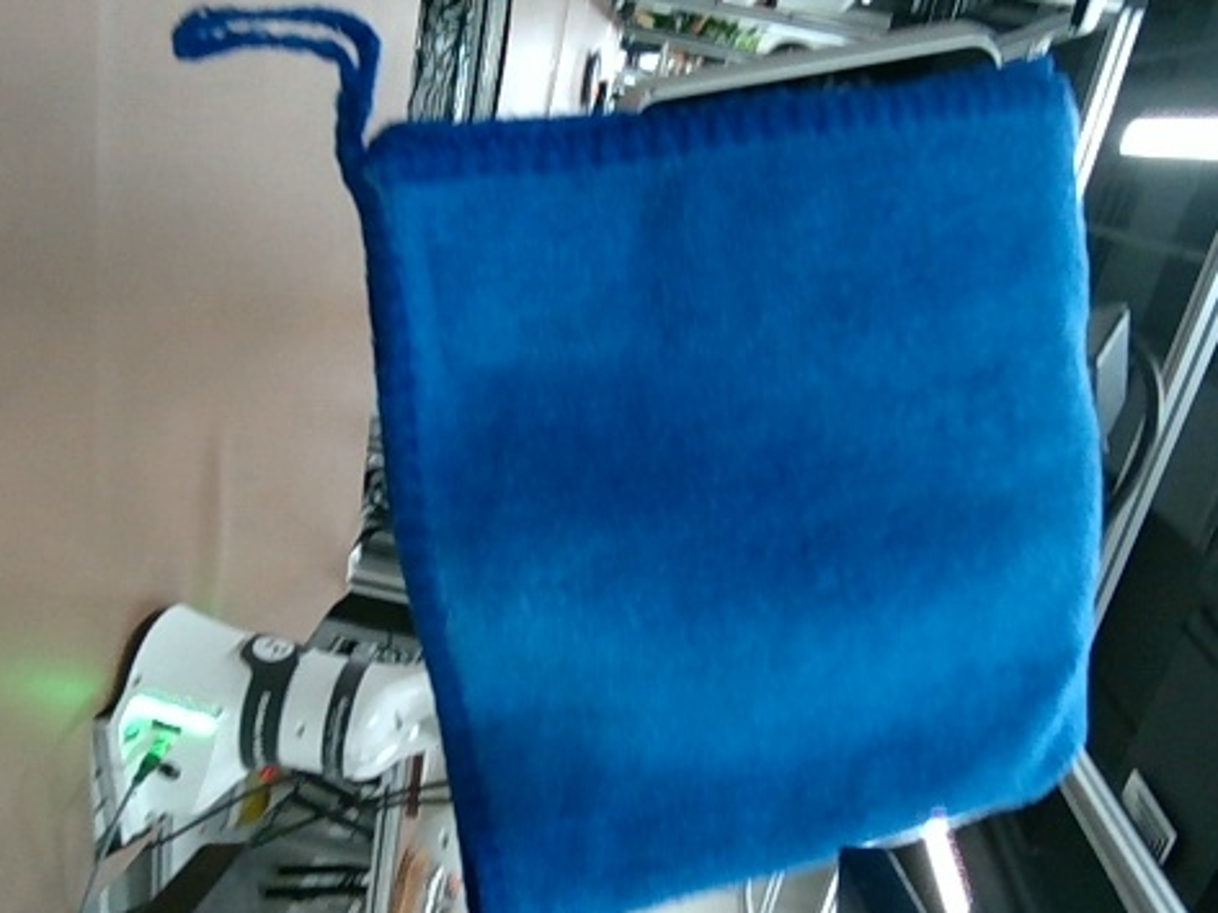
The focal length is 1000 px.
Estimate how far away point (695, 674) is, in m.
0.17
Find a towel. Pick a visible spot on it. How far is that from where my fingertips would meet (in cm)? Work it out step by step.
Where the fingertips would meet: at (546, 907), depth ≈ 16.4 cm
Towel: at (731, 493), depth ≈ 16.8 cm
Forward = object depth − fingertip depth = 16.8 − 16.4 = 0.4 cm
Right of the fingertips ≈ 3.1 cm
Down from the fingertips ≈ -6.8 cm
Distance = √(forward² + right² + down²) = √(0.4² + 3.1² + (-6.8)²) = 7.5 cm
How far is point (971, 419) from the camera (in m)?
0.17
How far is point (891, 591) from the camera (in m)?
0.18
